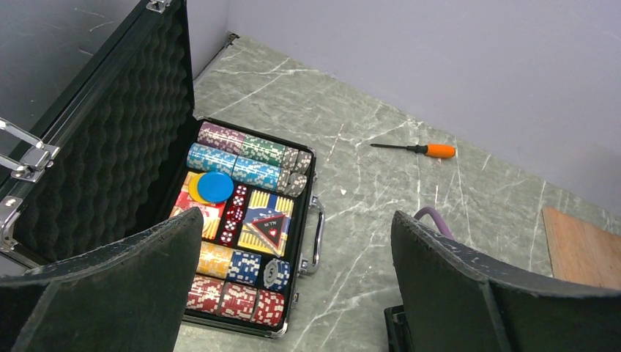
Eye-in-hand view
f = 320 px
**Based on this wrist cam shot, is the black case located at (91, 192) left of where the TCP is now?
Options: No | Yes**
Yes

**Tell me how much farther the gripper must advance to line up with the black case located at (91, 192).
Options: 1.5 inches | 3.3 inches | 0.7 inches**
3.3 inches

